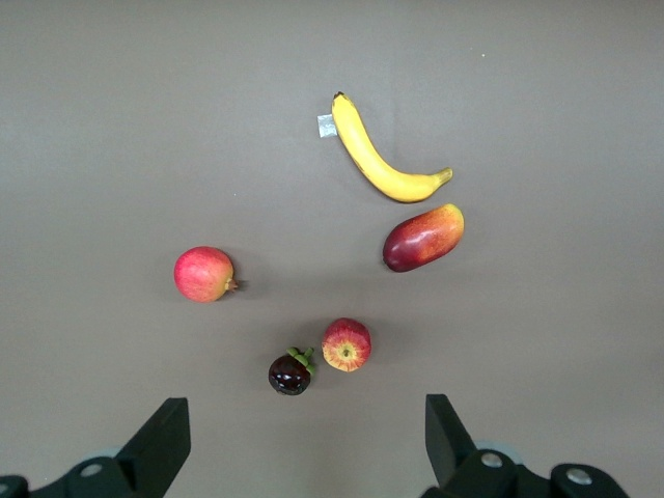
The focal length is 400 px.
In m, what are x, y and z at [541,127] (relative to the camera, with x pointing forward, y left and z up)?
(0.545, -0.281, 0.173)

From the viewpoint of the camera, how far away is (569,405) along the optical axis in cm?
61.0

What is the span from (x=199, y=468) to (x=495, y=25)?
792mm

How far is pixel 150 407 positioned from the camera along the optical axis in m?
0.635

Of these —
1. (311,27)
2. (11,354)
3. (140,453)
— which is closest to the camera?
(140,453)

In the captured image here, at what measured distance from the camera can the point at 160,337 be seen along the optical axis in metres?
0.615

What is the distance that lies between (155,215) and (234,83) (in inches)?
8.64

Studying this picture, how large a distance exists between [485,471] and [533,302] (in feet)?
1.797

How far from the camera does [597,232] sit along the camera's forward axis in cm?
56.6

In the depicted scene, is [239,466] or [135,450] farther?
[239,466]

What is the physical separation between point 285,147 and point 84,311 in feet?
1.304

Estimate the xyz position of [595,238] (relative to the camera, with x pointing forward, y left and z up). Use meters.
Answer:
(0.567, -0.370, 0.022)

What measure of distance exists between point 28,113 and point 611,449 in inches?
39.44

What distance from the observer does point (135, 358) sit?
622 mm

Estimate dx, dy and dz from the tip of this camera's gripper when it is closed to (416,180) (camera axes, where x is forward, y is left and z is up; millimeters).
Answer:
(368, -118, 160)

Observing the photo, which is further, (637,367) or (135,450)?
(637,367)

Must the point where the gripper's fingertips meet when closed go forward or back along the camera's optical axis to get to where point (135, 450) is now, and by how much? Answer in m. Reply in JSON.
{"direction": "back", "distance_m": 0.049}

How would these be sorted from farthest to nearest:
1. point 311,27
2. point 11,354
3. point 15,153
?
point 11,354 > point 15,153 > point 311,27

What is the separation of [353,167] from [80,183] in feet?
1.298

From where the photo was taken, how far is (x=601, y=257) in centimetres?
57.2

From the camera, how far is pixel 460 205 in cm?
56.6

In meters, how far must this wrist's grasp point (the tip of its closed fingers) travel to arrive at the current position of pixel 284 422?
0.514

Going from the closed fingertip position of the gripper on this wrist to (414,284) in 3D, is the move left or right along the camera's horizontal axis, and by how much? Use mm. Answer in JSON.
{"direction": "right", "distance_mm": 126}

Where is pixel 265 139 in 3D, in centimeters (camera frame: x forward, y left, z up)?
(56.0, 9.8, 15.9)

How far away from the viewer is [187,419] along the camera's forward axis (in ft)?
0.502

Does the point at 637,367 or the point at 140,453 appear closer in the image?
the point at 140,453

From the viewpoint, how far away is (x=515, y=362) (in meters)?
0.602
